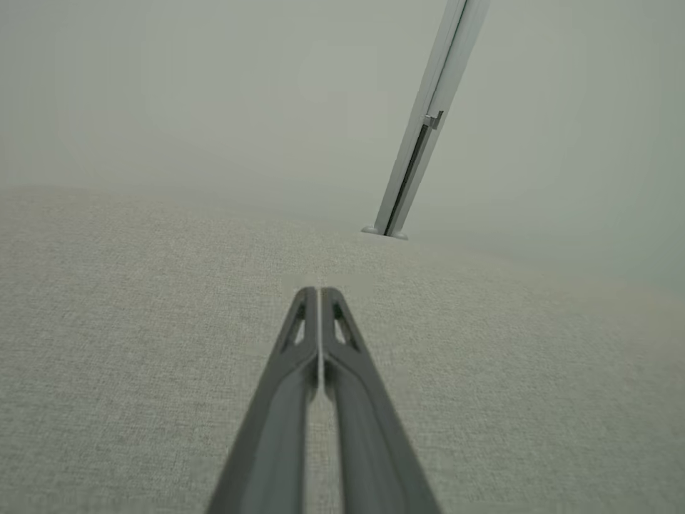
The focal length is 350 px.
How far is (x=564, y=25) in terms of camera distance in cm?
62.2

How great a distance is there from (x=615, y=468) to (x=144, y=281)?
13.65 inches

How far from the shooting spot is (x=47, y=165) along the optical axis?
0.66 meters

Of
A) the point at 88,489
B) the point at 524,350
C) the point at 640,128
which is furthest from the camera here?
the point at 640,128

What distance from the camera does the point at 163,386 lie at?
7.27 inches

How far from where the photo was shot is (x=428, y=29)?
0.61 metres

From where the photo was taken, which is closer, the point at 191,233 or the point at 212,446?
the point at 212,446

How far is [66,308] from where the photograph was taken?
0.22 m

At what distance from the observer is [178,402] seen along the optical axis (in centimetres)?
17.9

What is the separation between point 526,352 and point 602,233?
28.66 inches

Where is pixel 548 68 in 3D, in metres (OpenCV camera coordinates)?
(0.377, -0.346, 0.655)

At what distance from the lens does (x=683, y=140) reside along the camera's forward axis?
2.410 ft

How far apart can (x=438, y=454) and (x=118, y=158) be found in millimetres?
752

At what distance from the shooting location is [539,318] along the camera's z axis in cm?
35.2

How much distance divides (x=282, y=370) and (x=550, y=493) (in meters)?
0.21

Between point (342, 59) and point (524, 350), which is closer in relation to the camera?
point (524, 350)

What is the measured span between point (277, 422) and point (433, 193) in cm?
75.0

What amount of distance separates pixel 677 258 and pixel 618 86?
19.88 inches

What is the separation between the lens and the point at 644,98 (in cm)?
69.0

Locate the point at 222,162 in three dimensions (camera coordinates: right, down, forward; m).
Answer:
(-0.239, -0.188, 0.692)

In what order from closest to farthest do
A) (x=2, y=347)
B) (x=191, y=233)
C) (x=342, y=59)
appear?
(x=2, y=347), (x=191, y=233), (x=342, y=59)

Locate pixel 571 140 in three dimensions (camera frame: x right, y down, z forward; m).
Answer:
(0.465, -0.235, 0.722)

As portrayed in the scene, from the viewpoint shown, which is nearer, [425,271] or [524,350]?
[524,350]
